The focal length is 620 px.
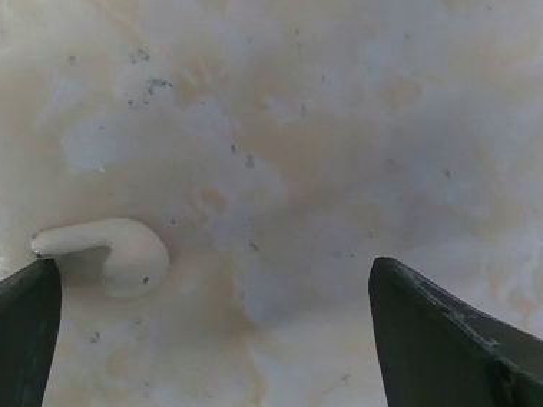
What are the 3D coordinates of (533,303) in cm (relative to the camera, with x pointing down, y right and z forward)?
(2.7, 7.1, 17.5)

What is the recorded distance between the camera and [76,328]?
0.156m

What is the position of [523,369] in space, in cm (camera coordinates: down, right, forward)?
(2.2, 3.3, 8.5)

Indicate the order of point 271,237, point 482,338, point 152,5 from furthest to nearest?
point 271,237 → point 152,5 → point 482,338

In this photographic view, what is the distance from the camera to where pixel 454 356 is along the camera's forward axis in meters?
0.098

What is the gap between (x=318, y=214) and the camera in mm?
154

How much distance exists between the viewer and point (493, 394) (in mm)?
84

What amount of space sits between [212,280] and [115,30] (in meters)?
0.065

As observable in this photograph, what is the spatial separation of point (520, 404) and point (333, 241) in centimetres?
8.3

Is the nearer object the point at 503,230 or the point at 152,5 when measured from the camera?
the point at 152,5

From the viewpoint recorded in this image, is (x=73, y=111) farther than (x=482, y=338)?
Yes

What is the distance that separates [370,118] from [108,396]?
0.326ft

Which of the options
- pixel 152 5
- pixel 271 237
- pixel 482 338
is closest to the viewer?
pixel 482 338

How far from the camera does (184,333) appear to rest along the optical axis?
16.1 centimetres

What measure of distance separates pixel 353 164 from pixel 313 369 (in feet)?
0.193

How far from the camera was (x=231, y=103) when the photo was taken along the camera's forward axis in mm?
141

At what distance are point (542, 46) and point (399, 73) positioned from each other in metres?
0.035

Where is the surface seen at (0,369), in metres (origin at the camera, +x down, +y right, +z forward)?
(0.029, -0.047, 0.105)

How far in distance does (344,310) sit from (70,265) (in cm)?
7.1

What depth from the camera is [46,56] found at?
0.130 m

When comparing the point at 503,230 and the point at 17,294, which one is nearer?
the point at 17,294

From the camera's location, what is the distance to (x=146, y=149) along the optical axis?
0.464 feet

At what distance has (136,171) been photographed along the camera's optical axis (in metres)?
0.143
